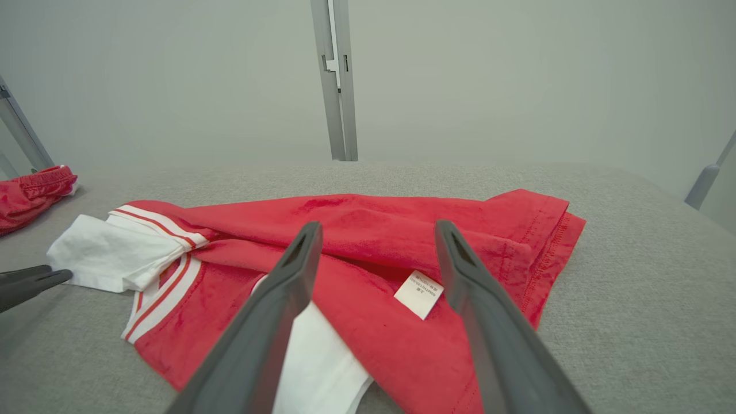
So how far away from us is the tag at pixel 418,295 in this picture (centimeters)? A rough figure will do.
20 centimeters
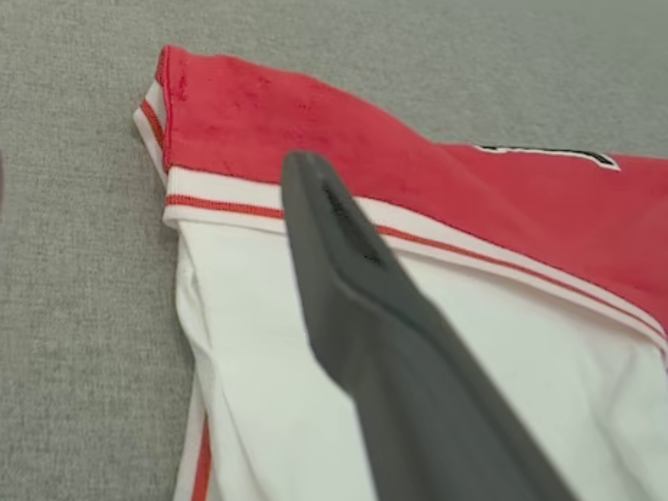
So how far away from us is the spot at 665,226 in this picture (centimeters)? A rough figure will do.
30 centimeters
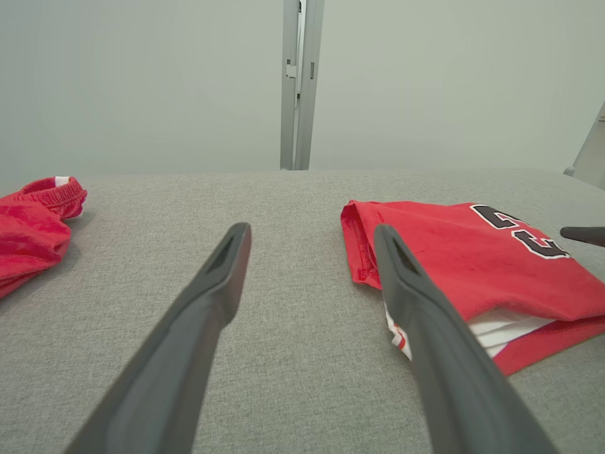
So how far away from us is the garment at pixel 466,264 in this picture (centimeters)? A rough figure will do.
26 centimeters
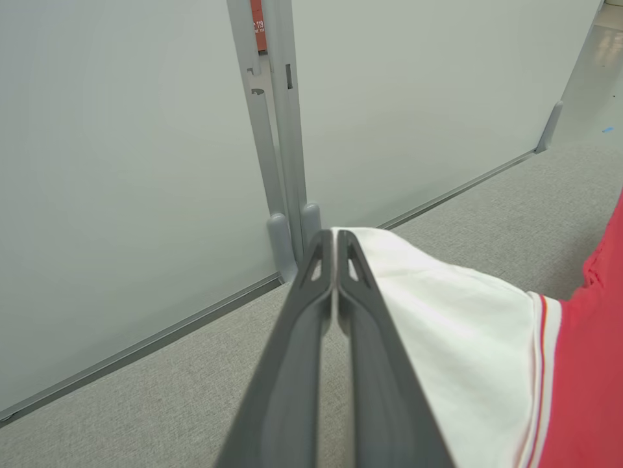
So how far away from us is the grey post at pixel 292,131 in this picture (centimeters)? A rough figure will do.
52 centimeters
